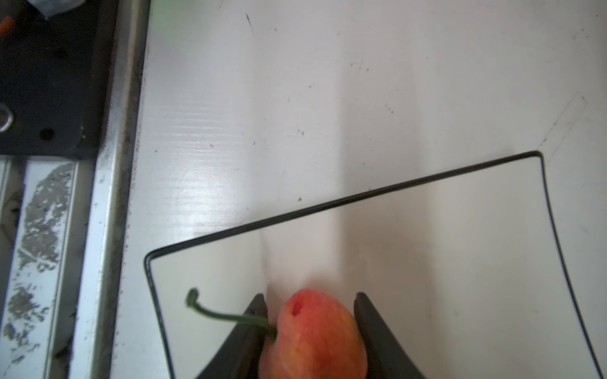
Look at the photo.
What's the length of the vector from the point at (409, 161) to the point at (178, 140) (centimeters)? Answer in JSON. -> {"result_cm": 14.3}
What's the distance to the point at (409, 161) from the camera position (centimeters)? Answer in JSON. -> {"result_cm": 14.1}
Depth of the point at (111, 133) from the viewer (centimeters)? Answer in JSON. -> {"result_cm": 11.5}
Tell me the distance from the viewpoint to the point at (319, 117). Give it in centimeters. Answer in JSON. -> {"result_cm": 13.7}
